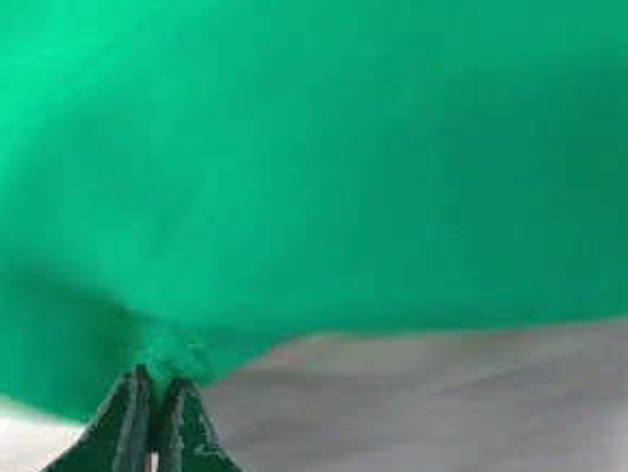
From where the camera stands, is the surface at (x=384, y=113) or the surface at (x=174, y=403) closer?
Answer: surface at (x=174, y=403)
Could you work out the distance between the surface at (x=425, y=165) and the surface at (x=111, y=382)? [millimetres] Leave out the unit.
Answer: 68
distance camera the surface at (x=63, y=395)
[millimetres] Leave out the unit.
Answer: 153
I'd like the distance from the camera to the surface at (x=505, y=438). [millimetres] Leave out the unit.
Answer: 160
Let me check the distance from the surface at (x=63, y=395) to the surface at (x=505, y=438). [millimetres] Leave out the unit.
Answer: 82
